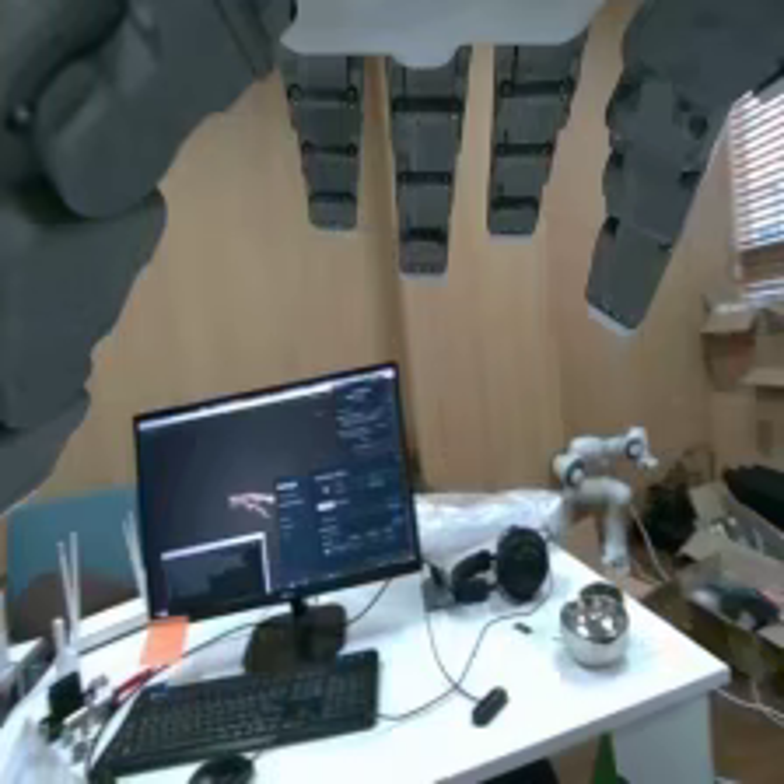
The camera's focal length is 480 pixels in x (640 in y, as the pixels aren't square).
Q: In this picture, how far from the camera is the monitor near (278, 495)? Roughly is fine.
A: about 97 centimeters
